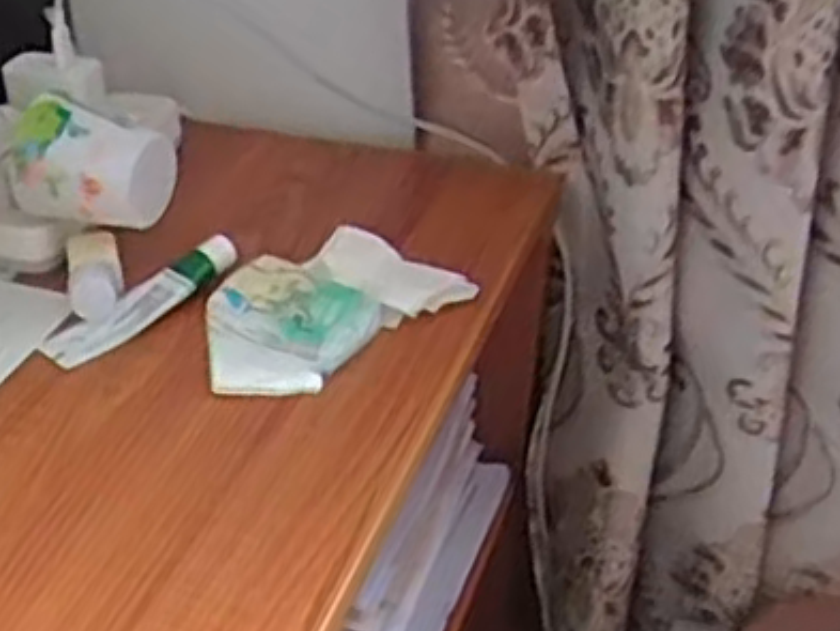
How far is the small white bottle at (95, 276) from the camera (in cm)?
62.3
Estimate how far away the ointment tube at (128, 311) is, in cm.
61.8
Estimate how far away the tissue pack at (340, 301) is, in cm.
60.0
